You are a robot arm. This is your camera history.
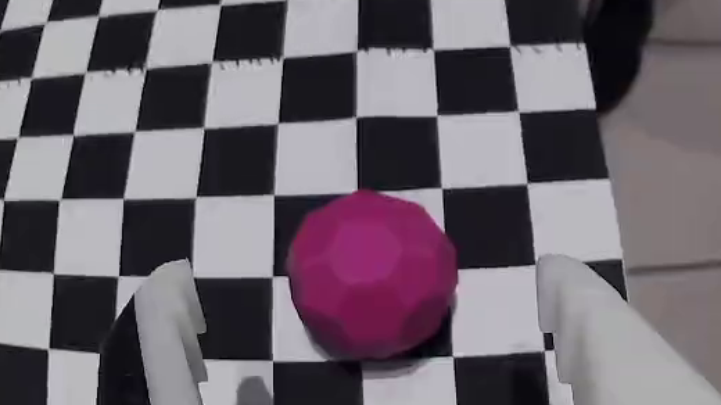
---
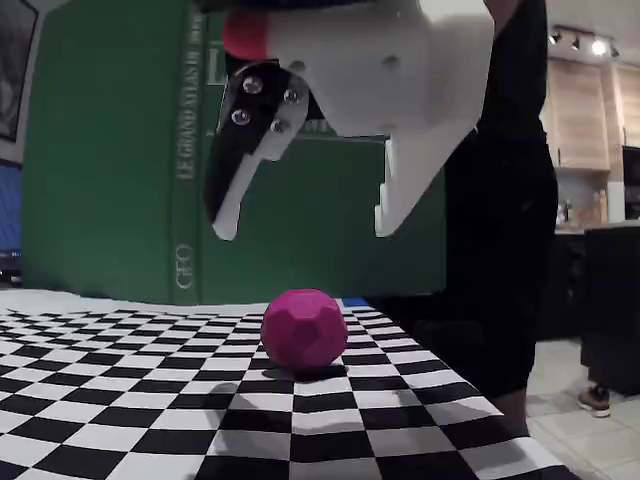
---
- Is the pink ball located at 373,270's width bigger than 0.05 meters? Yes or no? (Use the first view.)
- No.
